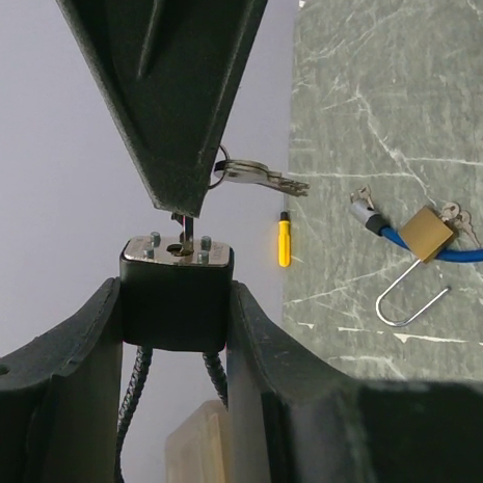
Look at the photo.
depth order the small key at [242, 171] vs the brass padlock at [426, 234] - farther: brass padlock
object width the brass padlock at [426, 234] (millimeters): 46
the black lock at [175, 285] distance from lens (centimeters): 13.0
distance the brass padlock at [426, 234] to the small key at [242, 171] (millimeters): 442
